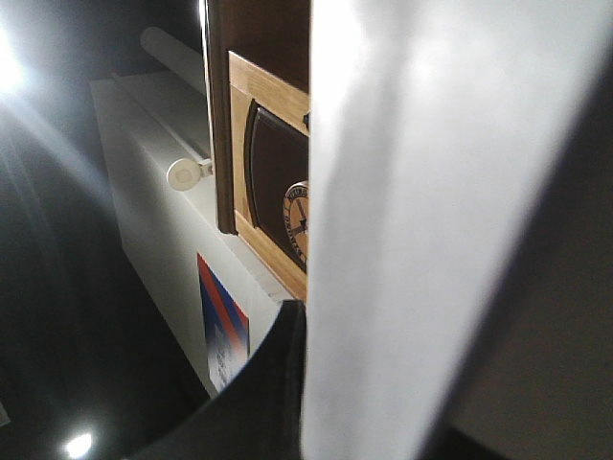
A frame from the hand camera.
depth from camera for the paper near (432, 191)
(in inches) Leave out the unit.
2.4

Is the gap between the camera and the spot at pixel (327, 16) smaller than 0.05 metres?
nope

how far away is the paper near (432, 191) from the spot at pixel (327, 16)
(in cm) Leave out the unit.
3.8

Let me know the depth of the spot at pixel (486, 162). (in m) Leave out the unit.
0.055

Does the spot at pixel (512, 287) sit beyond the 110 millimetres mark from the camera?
nope

